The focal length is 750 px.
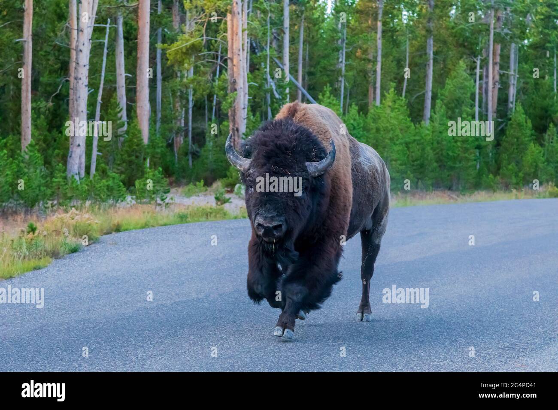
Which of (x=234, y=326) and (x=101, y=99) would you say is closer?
(x=234, y=326)

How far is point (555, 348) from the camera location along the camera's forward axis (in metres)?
6.95

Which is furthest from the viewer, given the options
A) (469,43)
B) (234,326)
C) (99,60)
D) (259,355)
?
(469,43)

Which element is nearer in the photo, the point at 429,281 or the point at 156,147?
the point at 429,281

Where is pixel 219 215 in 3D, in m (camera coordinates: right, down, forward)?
(-1.55, 0.26, 19.25)

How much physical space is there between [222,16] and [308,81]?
2542 cm

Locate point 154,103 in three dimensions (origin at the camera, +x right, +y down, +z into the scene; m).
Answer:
(-8.11, -6.63, 48.66)

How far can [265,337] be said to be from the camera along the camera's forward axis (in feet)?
23.4

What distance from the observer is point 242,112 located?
25906 millimetres

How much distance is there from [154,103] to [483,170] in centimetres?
2289

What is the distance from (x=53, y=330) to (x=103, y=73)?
91.3 feet

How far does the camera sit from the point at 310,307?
714 centimetres

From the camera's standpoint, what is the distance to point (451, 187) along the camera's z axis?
33750 mm

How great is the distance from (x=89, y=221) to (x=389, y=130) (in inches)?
788

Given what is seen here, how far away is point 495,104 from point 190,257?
40928 mm

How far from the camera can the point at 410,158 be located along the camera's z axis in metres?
32.4

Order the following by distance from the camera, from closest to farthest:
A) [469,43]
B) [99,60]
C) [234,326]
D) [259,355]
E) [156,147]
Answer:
[259,355] → [234,326] → [156,147] → [99,60] → [469,43]

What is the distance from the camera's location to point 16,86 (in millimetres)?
38625

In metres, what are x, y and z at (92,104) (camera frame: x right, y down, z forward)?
(-9.57, -5.15, 38.16)

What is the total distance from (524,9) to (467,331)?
1760 inches

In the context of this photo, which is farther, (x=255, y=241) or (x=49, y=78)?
(x=49, y=78)

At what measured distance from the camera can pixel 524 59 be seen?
2514 inches

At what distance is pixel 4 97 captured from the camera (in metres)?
39.5
